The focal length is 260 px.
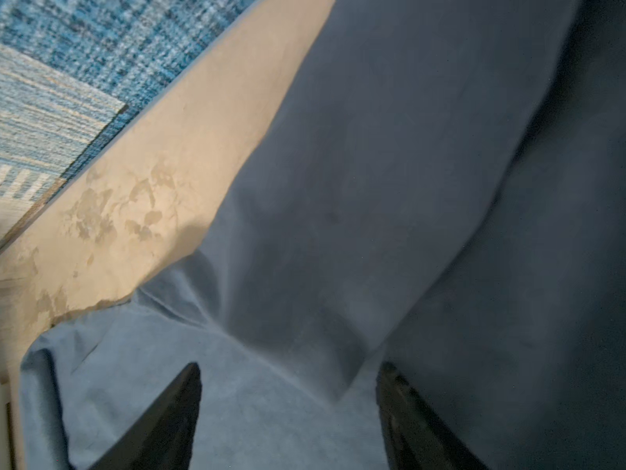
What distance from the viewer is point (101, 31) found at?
148mm

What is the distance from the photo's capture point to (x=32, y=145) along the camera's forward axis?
8.15 inches

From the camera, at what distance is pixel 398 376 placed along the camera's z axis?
89 mm

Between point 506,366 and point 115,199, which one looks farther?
point 115,199

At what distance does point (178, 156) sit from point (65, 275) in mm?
180

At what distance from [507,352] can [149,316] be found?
0.612 feet

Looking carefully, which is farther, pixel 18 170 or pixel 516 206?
pixel 18 170

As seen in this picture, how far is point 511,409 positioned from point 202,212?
0.500 ft

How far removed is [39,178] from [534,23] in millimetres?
381

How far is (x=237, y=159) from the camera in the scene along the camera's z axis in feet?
0.45

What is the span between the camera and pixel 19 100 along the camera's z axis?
169 mm

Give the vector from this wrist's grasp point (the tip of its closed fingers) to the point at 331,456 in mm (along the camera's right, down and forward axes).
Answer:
(17, 39, 21)

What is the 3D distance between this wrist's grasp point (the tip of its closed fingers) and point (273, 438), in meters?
0.06

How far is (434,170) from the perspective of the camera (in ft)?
0.31

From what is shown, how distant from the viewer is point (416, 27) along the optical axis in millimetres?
97

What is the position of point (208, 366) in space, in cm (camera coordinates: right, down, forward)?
(-6.0, 7.0, 14.5)

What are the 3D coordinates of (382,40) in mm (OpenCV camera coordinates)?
(26, -69, 102)

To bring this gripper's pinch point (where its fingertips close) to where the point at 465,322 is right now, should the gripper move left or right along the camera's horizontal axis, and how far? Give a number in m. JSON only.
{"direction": "right", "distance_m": 0.061}

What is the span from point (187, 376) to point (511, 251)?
10.9cm

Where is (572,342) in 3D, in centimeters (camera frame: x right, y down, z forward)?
(7.4, 2.9, 8.3)

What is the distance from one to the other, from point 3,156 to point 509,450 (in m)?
0.38

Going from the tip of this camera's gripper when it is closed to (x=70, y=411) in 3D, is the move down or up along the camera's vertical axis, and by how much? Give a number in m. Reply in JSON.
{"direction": "down", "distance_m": 0.092}

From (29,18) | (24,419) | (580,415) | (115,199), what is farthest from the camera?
(24,419)

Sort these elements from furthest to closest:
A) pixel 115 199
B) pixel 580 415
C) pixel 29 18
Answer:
pixel 115 199, pixel 29 18, pixel 580 415

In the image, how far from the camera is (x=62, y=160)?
23.4cm

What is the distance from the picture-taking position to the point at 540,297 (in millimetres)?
87

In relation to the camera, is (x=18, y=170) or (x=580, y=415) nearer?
(x=580, y=415)
